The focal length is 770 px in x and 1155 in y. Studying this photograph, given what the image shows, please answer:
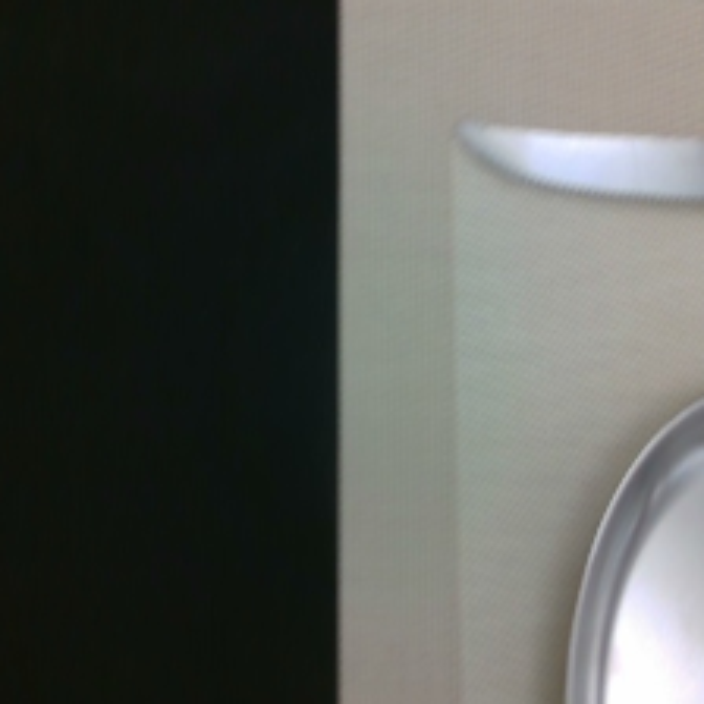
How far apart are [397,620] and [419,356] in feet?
0.21

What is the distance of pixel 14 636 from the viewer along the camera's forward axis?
0.26 meters

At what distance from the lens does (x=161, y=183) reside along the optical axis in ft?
0.92

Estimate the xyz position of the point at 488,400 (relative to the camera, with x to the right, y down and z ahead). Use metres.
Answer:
(0.046, 0.012, 0.280)

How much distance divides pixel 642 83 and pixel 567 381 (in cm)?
8.5

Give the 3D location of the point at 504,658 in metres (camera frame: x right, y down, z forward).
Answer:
(0.049, 0.071, 0.268)

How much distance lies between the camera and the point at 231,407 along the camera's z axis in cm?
27.2

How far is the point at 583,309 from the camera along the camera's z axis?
0.29m

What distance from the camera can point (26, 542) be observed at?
0.855 ft

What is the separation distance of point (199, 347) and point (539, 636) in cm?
13.7

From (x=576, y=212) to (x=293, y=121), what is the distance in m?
0.11

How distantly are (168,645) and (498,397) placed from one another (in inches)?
5.05

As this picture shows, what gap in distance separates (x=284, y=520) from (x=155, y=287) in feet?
0.24

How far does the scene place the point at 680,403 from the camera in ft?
0.94

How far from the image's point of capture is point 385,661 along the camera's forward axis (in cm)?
26.5

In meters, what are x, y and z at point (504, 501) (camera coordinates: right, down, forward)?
(0.050, 0.035, 0.275)

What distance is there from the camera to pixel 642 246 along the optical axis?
0.29 metres

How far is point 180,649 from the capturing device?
0.26m
